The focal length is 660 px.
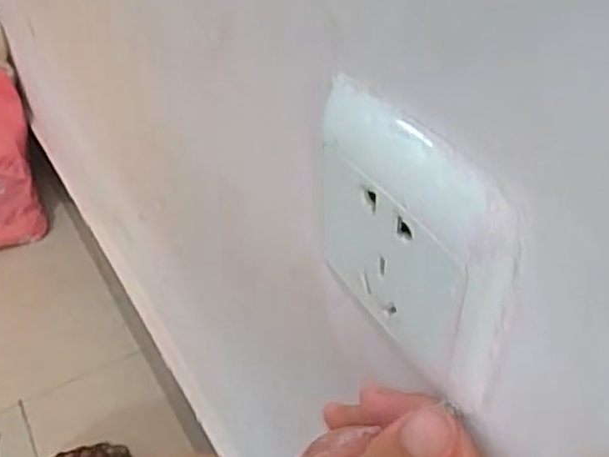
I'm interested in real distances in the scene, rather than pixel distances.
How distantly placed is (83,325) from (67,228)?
21.0 centimetres

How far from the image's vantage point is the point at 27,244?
3.356 feet

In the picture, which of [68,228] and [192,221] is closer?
[192,221]

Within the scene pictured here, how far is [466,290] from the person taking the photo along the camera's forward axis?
174 millimetres

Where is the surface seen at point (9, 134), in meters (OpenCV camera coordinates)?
(-0.460, -0.146, 1.026)

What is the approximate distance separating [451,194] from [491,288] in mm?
26

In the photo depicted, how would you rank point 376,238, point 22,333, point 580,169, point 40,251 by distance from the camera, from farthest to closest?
point 40,251 > point 22,333 > point 580,169 > point 376,238

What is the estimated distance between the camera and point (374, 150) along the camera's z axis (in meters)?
0.194

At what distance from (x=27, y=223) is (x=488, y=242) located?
38.80 inches

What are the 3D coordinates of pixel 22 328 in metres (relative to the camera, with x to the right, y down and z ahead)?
(-0.391, 0.138, 0.913)

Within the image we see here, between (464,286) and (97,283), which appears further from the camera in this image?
(97,283)

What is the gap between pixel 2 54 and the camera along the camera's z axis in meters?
1.035

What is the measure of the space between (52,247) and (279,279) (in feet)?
2.616

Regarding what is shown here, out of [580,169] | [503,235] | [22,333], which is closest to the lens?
[503,235]

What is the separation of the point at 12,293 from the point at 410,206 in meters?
0.912

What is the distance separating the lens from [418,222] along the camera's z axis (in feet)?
0.603

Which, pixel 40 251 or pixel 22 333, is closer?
pixel 22 333

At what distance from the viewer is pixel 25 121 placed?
3.458 feet

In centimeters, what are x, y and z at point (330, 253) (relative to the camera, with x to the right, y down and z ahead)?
(1.0, 0.9, 24.3)

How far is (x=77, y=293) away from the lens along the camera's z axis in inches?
37.46

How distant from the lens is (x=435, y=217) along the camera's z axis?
17.8 centimetres

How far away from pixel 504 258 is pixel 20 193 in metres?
0.989

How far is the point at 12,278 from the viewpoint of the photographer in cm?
99.0
